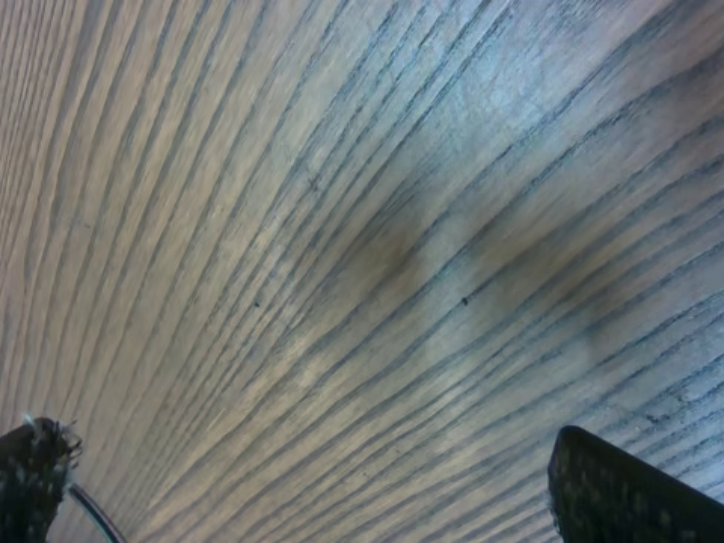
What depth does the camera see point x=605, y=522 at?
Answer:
83 millimetres
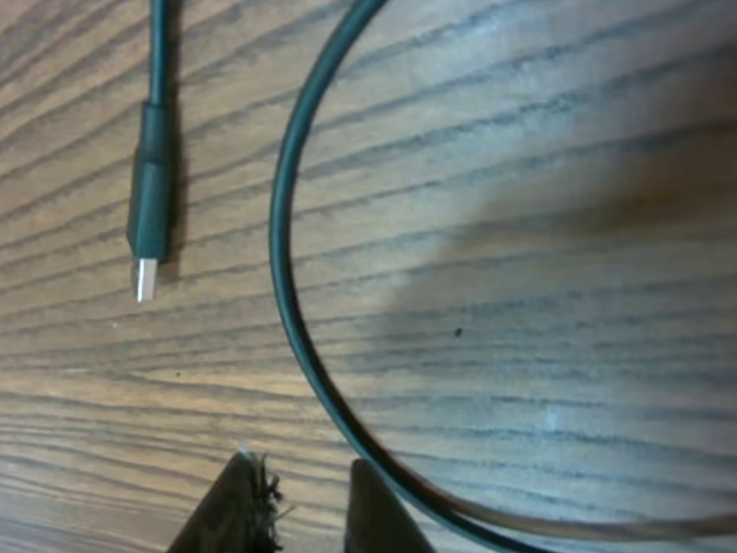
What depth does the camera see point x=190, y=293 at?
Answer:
153 millimetres
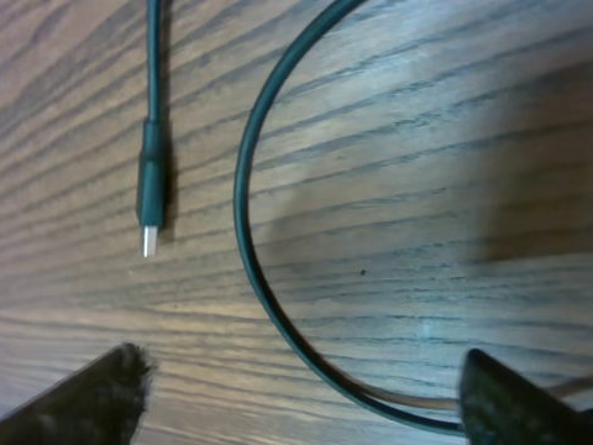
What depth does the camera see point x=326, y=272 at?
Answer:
136 millimetres
